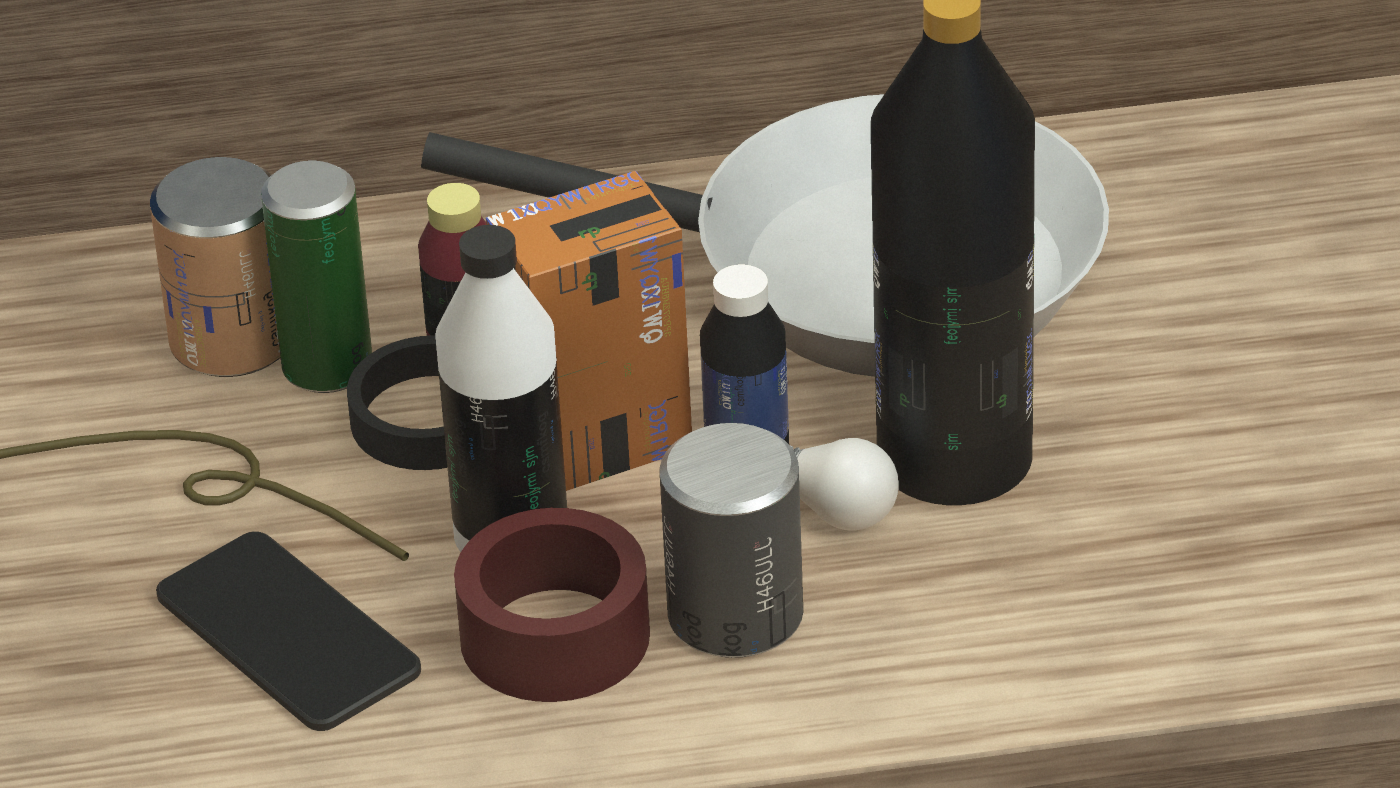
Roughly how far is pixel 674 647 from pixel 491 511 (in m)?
0.13

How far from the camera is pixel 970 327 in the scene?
2.65 meters

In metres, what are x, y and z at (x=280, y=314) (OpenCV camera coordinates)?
(-0.240, -0.045, 2.805)

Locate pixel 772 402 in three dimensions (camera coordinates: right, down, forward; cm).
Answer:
(4.0, 0.5, 273.6)

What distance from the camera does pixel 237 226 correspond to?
9.118ft

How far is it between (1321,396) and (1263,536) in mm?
127

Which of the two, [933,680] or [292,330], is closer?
[933,680]

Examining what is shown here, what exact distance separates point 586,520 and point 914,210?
248 millimetres

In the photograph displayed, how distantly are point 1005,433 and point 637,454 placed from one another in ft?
0.69

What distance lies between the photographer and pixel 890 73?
4117 millimetres

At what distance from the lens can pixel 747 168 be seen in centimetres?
292.5

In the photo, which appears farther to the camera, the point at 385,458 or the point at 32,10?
the point at 32,10

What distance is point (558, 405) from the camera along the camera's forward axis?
266.8cm

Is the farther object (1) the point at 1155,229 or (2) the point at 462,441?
(1) the point at 1155,229

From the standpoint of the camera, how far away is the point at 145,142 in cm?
408.1

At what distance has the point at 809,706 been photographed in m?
2.62

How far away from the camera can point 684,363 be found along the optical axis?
8.987ft

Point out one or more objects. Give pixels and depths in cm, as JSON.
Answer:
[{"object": "can", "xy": [316, 274], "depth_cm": 277.2}]
